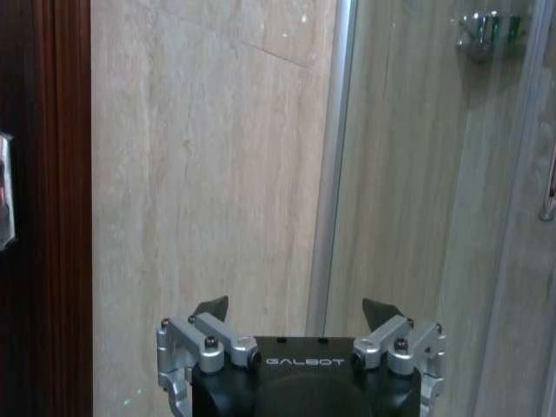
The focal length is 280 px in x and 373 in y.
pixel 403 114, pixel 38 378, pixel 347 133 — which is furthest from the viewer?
pixel 347 133

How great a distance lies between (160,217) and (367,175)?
445 mm

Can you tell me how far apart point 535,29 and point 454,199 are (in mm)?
220

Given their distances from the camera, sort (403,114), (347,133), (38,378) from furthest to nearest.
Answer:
(347,133), (403,114), (38,378)

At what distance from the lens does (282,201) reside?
66.9 centimetres

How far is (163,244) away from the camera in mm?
524

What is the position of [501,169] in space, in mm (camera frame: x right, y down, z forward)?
(362, -52, 466)

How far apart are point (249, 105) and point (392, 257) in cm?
38.5

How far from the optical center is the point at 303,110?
0.673 metres

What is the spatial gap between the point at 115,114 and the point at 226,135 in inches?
7.60

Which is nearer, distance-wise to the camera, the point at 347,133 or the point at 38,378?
the point at 38,378

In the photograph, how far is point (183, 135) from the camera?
1.705ft

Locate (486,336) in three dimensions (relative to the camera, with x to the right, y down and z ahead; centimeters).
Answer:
(34.4, 15.8, 47.7)

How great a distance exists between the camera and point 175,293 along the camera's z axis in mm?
547

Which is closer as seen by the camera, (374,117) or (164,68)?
(164,68)

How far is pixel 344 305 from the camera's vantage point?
0.696m

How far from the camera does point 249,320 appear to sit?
0.658 meters

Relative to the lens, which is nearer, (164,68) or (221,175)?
(164,68)

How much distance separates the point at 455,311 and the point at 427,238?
0.357ft

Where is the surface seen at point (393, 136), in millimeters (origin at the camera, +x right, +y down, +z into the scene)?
(240, -120, 608)

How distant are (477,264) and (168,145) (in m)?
0.562

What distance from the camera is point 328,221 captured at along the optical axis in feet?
2.365

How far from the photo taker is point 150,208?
50.3 centimetres
